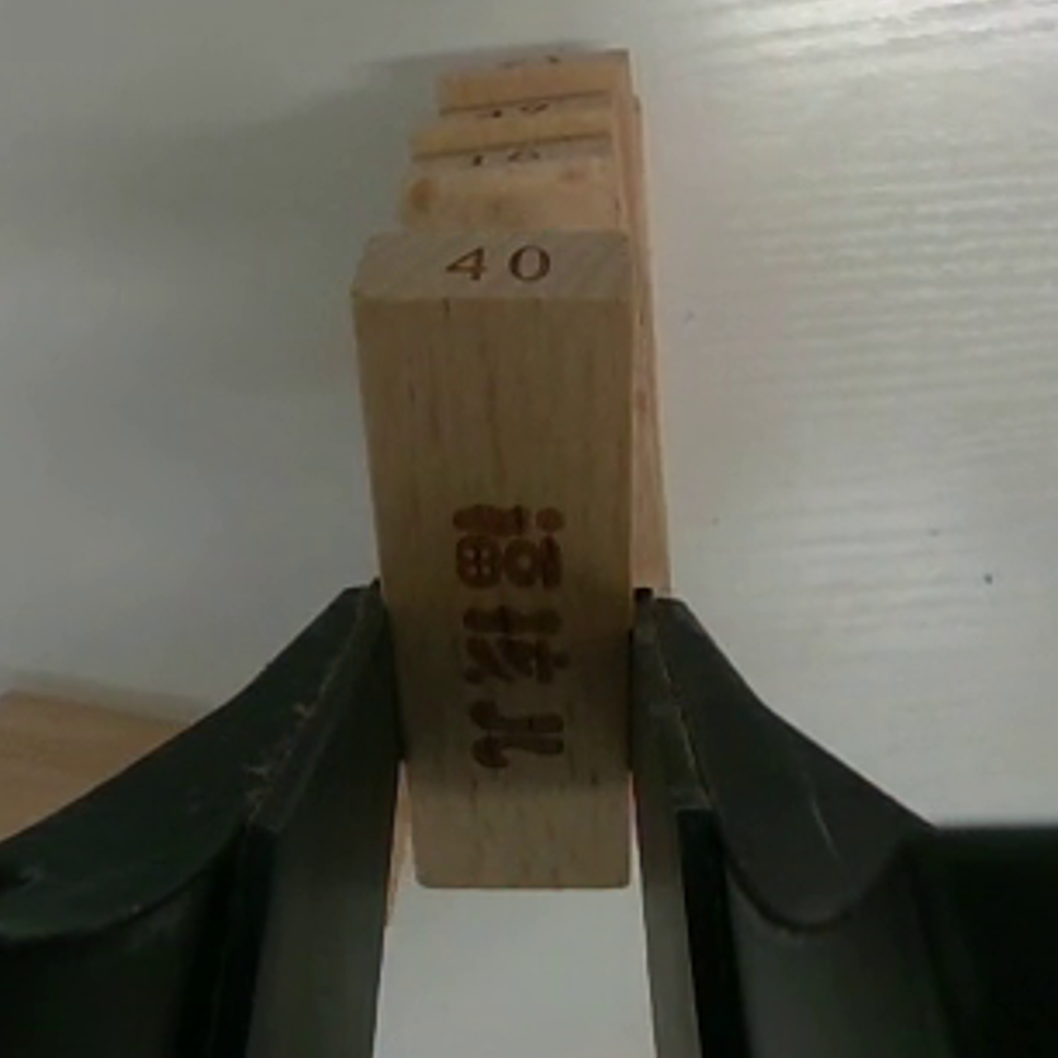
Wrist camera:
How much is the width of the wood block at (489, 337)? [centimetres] Roughly 2.4 centimetres.
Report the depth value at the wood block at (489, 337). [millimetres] The wood block at (489, 337) sits about 123 millimetres away.
